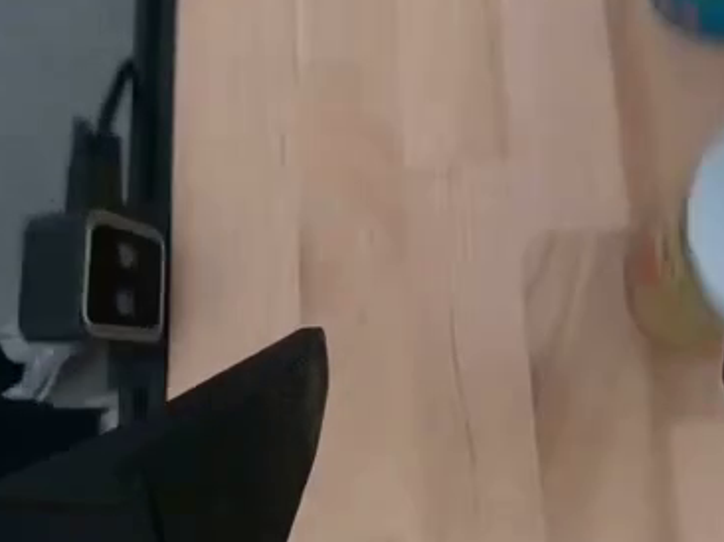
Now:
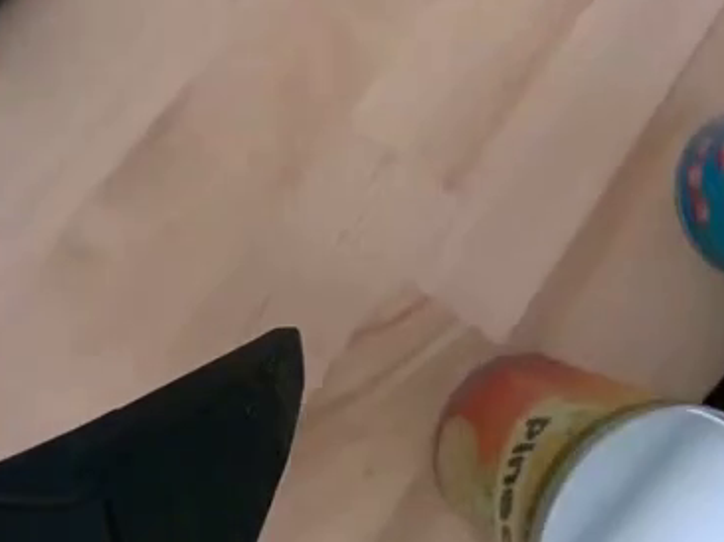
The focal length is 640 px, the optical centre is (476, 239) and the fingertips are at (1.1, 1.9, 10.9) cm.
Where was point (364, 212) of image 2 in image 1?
[464, 215]
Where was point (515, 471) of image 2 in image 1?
[672, 272]
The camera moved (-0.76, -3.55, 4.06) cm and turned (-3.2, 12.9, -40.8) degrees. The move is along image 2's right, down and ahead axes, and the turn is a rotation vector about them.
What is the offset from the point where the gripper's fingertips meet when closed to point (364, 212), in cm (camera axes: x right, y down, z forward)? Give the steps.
In image 1: (464, 215)
Lens distortion: small
Corrected for the turn = (464, 215) rotated by (3.2, -12.9, 40.8) degrees = (361, 129)
Shift in y = 129 - 212 = -83 px
Pixels from centre = 129 - 239 = -110 px
Depth = (focal length * move down - pixels from centre * move ahead) / shift = (640 * (-3.55) - (-110) * 4.06) / (-83) = (-2272 - (-446.6)) / (-83) = -1825.4 / (-83) = 22.0 cm
Right of the camera = (x - centre x) * depth / focal length = (364 - 476) * 22.0 / 640 = -3.9 cm
Down from the camera = (y - centre y) * depth / focal length = (212 - 239) * 22.0 / 640 = -0.9 cm
From the fingertips = (right, down, depth) - fingertips = (-3.9, -0.9, 22.0) - (1.1, 1.9, 10.9) = (-5.0, -2.8, 11.1) cm
Between the fingers? no
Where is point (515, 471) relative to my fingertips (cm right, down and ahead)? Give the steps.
In image 1: (672, 272)
Lens distortion: small
Corrected for the turn = (672, 272) rotated by (3.2, -12.9, 40.8) degrees = (479, 305)
Shift in y = 305 - 471 = -166 px
Pixels from centre = 305 - 239 = 66 px
Depth = (focal length * move down - pixels from centre * move ahead) / shift = (640 * (-3.55) - 66 * 4.06) / (-166) = (-2272 - 267.96) / (-166) = -2539.96 / (-166) = 15.3 cm
Right of the camera = (x - centre x) * depth / focal length = (515 - 476) * 15.3 / 640 = 0.9 cm
Down from the camera = (y - centre y) * depth / focal length = (471 - 239) * 15.3 / 640 = 5.5 cm
From the fingertips = (right, down, depth) - fingertips = (0.9, 5.5, 15.3) - (1.1, 1.9, 10.9) = (-0.2, 3.6, 4.4) cm
Between the fingers? no
